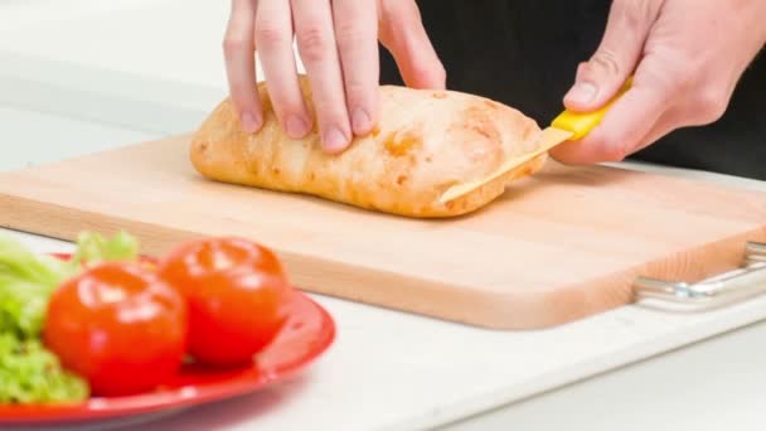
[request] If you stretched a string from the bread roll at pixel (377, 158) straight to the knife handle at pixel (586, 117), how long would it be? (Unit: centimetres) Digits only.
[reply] 12.1
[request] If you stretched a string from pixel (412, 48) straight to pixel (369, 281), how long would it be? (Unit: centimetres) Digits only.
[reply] 28.2
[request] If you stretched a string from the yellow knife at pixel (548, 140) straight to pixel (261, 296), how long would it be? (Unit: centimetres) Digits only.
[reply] 33.1
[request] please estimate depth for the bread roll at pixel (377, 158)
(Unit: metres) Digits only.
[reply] 1.188
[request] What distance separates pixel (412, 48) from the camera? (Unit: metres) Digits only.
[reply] 1.311
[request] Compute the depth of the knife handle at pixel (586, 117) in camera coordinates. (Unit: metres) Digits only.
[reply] 1.227
